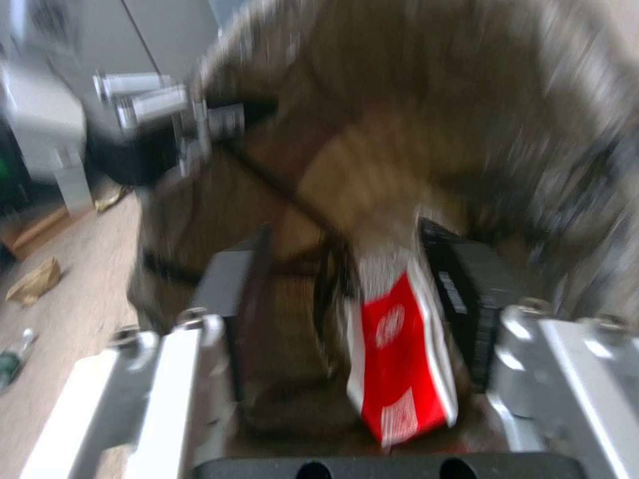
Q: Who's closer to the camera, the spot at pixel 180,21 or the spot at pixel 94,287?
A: The spot at pixel 94,287
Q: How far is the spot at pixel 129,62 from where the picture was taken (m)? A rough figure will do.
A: 1.6 metres
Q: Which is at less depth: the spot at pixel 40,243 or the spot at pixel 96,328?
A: The spot at pixel 96,328
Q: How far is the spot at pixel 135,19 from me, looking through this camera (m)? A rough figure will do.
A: 1.6 metres
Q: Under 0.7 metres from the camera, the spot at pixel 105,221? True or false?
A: False
